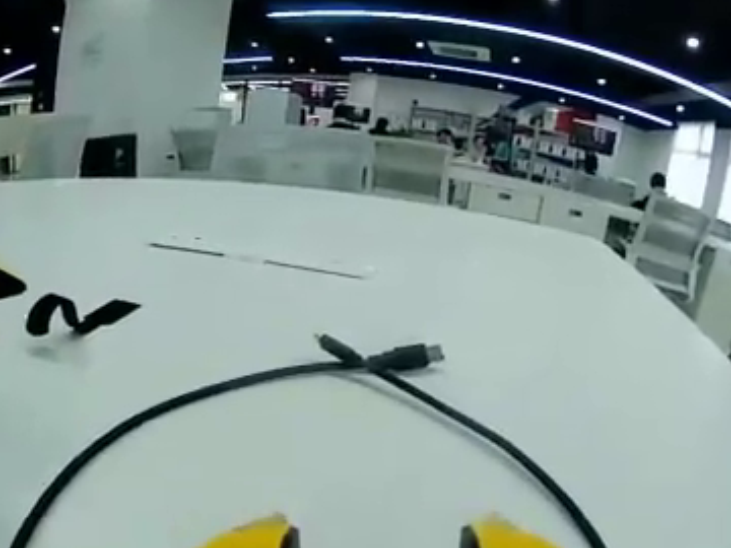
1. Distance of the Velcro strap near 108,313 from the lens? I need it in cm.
Somewhere near 31.2 centimeters.
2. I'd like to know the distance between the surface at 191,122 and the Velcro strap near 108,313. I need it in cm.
Approximately 251.5 centimeters.
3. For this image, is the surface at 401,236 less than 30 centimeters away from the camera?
no
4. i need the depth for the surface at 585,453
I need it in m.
0.208 meters from the camera.
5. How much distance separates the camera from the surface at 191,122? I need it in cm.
244.3 centimeters, roughly.
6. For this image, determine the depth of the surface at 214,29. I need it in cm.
Around 287.7 centimeters.
